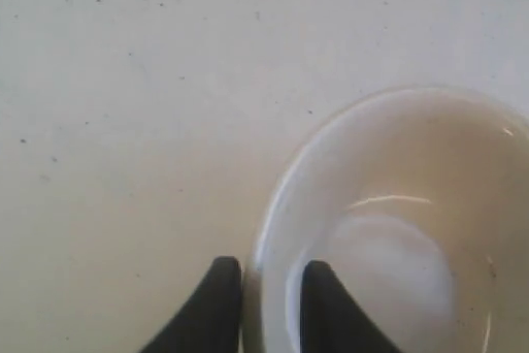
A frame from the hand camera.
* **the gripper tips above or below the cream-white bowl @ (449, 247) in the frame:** below
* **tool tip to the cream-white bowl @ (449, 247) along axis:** 5.0 cm
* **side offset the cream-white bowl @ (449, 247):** right: 5.7 cm
